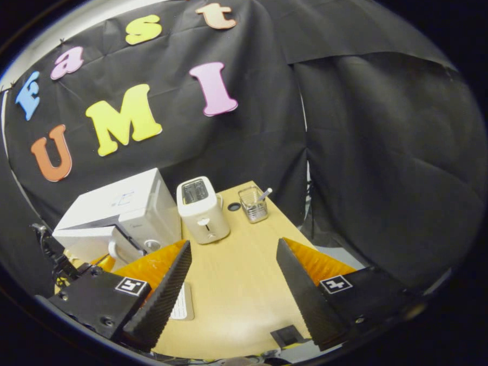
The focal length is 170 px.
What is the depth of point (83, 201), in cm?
50.5
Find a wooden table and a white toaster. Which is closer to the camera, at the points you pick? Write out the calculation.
Wooden table: pixel (241, 301), depth ~ 31.8 cm
White toaster: pixel (200, 209), depth ~ 47.7 cm
Compare the depths: 31.8 < 47.7
Answer: wooden table
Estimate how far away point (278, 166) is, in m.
0.977
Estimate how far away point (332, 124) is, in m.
0.702
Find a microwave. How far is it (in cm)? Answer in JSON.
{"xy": [125, 206], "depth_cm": 40.6}
